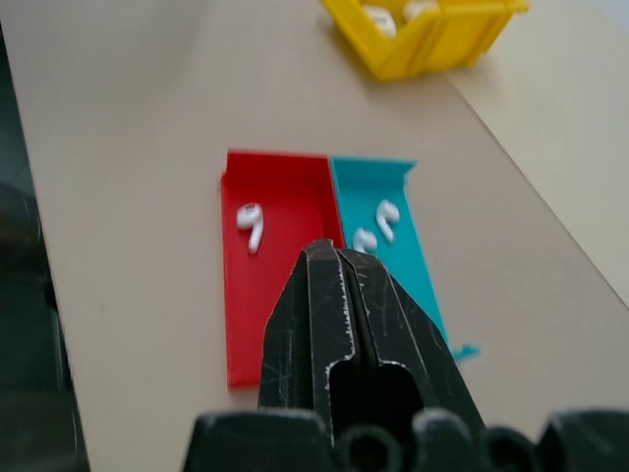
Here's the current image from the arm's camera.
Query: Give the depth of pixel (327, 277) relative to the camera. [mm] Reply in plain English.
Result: It's about 71 millimetres away.
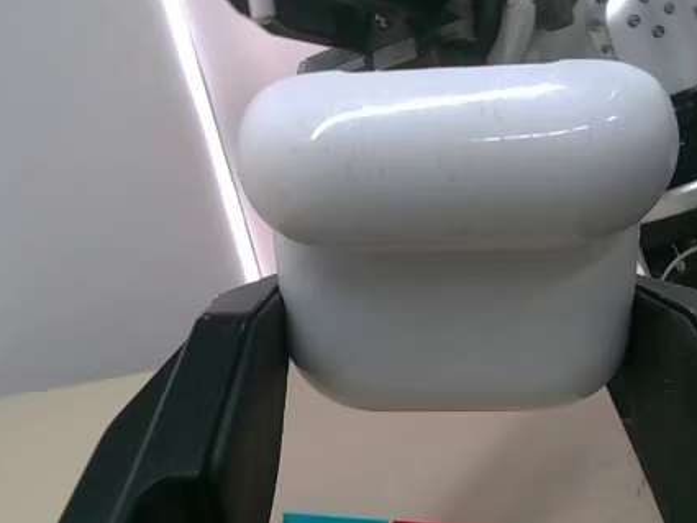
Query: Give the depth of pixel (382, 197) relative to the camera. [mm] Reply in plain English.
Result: It's about 73 millimetres away.
